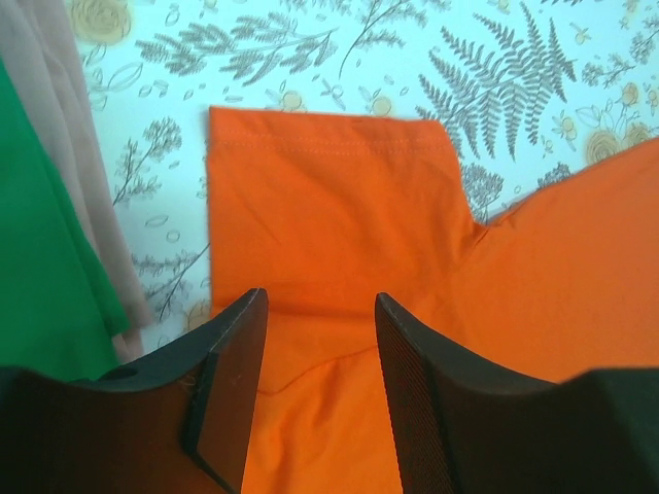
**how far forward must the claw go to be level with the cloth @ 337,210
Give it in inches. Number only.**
3.6

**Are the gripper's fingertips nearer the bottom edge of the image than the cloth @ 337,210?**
yep

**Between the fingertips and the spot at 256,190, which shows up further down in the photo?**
the fingertips

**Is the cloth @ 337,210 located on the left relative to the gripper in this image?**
nope

